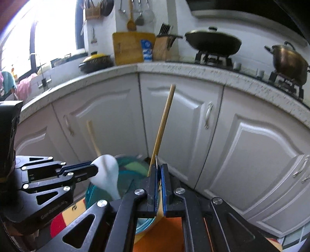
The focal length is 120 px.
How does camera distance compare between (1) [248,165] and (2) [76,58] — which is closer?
(1) [248,165]

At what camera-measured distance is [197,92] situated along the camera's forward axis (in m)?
0.403

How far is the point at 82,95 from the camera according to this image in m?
0.433

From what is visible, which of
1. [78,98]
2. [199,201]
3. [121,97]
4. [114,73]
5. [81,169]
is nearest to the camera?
[199,201]

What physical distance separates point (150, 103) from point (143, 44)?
0.535 m

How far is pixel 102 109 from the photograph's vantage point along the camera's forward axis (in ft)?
1.775

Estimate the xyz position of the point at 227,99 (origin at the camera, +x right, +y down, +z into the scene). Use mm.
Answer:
(236, -127, 334)

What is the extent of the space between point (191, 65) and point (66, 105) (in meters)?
0.524

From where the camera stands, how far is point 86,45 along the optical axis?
671 millimetres

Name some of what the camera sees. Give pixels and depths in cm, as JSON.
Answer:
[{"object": "pale knife blade", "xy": [107, 174], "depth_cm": 16.9}, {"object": "bowl", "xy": [89, 193], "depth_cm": 16.1}]

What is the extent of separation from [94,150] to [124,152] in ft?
0.722

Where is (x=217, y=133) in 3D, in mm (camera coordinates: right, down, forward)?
(241, -17, 422)

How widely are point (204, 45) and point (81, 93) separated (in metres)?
0.619

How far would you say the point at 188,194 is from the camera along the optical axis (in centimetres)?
7.6

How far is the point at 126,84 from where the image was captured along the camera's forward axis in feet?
1.867

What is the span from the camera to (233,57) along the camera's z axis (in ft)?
1.906

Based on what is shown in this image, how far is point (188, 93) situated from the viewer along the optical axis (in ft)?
1.433

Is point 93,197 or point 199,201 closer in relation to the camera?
point 199,201
